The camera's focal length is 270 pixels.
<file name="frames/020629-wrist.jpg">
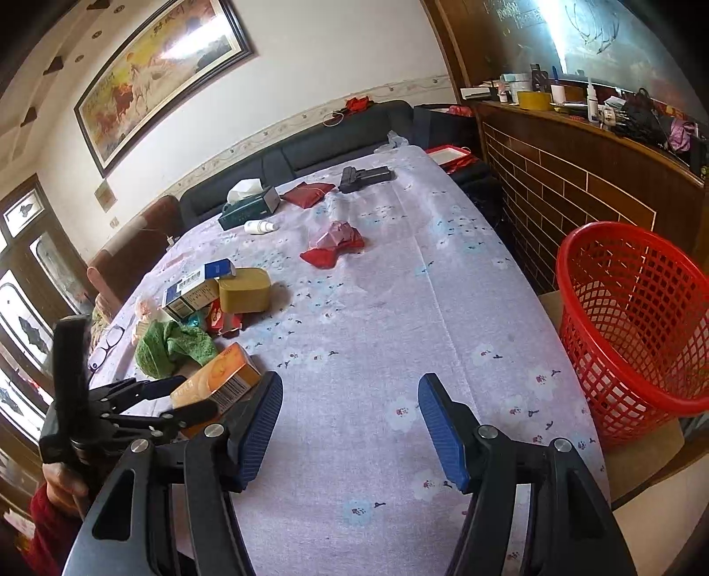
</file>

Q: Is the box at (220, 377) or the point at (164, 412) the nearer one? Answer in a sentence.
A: It's the point at (164, 412).
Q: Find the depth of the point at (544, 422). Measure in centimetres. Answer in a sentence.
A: The point at (544, 422) sits about 12.7 cm away.
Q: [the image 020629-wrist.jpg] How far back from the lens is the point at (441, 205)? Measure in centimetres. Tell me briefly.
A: Around 35.6 cm.
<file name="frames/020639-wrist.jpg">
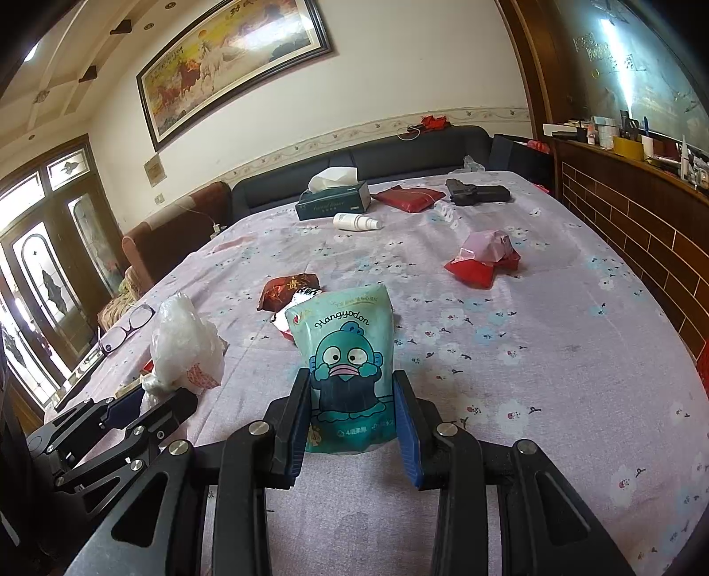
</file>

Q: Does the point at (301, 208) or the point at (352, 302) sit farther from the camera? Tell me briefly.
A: the point at (301, 208)
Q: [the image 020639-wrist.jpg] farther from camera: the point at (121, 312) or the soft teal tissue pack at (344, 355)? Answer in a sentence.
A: It would be the point at (121, 312).
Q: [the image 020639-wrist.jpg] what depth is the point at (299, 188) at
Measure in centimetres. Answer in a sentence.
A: It's about 159.3 cm away.
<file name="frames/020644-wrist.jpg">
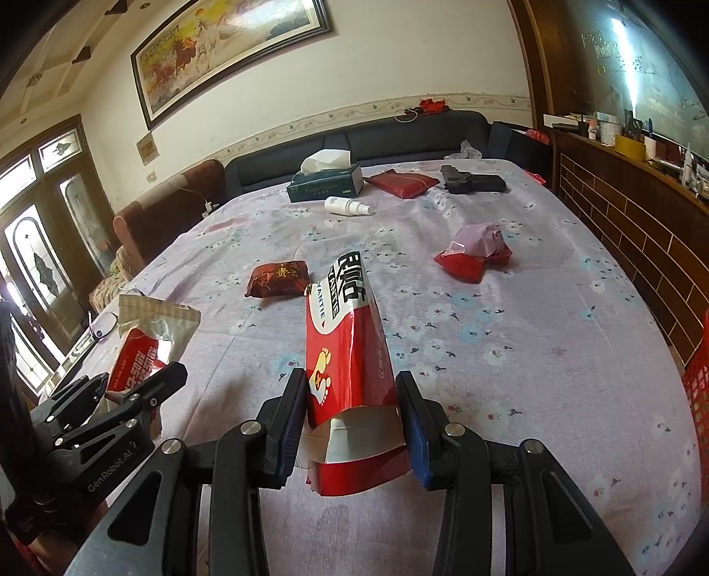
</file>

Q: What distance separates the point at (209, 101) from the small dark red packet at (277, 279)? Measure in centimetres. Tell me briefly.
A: 224.5 cm or so.
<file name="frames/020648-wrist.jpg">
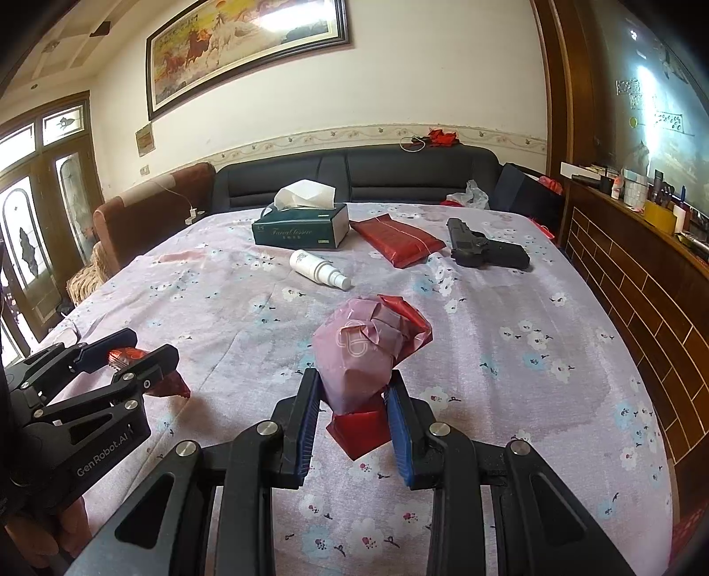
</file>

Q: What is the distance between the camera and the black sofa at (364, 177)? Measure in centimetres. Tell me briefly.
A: Close to 131.5 cm.
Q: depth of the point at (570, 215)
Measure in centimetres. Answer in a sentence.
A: The depth is 82.8 cm.
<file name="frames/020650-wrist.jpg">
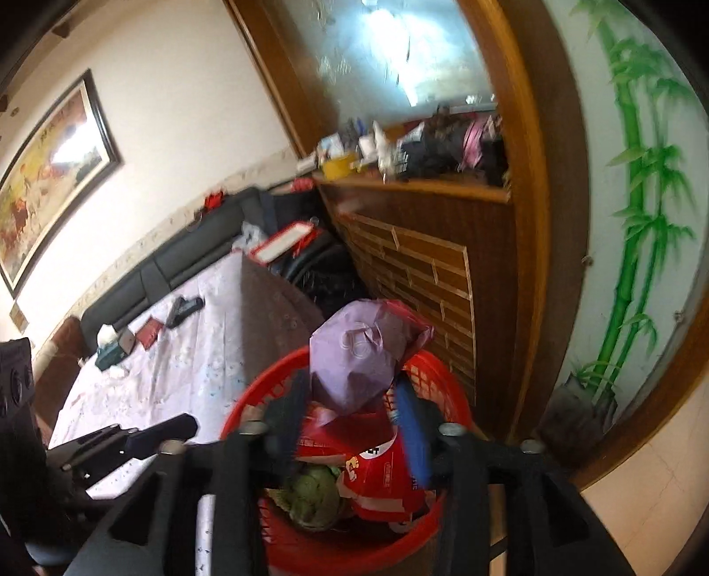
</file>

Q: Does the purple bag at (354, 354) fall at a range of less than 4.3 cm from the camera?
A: no
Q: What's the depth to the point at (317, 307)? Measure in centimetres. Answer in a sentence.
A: Its depth is about 105.4 cm.
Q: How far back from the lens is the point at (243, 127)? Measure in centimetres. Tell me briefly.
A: About 140.1 cm.
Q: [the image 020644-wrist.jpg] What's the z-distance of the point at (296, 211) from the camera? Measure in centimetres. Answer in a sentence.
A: It's roughly 50.3 cm from the lens.
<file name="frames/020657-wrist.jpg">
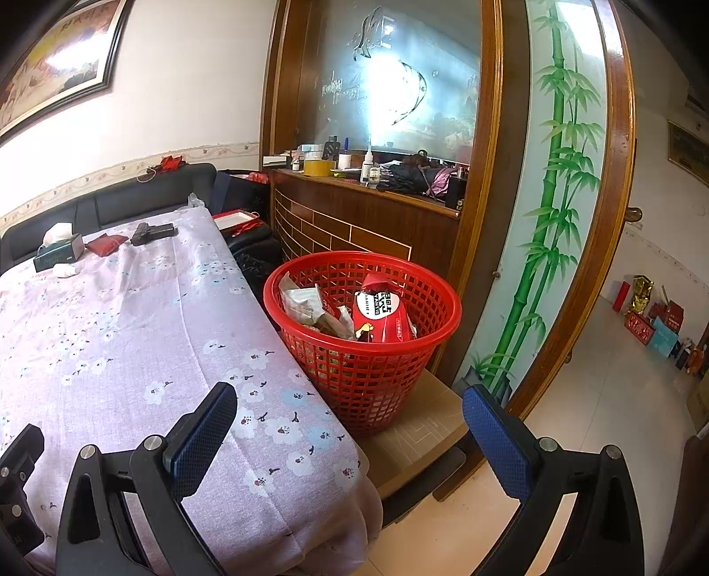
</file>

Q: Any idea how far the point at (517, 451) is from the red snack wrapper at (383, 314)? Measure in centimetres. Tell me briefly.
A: About 23.8 cm apart.
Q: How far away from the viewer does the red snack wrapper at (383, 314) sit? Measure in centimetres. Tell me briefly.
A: Estimated at 29.7 cm.
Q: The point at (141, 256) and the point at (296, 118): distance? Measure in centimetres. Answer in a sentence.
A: It's about 122.3 cm.
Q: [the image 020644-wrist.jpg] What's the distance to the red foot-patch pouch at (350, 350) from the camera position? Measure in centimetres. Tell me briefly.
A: 9.0 cm, roughly.
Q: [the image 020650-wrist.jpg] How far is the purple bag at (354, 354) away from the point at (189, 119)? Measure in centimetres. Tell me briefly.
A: Somewhere around 198.5 cm.
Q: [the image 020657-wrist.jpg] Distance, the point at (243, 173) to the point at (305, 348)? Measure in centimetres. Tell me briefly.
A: Close to 154.6 cm.
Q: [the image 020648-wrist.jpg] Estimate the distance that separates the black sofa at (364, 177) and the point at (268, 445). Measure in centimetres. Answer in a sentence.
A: It's about 144.0 cm.
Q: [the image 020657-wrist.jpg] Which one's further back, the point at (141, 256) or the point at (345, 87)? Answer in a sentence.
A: The point at (345, 87) is the more distant one.
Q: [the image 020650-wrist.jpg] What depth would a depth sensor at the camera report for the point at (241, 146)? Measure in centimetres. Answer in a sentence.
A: It's roughly 146.5 cm from the lens.
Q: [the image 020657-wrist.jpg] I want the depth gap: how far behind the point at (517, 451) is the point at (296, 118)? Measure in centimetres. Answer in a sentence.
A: It's 114.3 cm farther away.
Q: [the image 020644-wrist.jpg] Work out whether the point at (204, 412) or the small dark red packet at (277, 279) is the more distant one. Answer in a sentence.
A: It's the small dark red packet at (277, 279).
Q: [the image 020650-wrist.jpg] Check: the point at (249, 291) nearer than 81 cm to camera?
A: yes
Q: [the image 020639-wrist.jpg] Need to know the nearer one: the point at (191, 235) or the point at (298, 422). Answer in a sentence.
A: The point at (298, 422) is the nearer one.
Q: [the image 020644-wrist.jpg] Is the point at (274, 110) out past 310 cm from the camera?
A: no
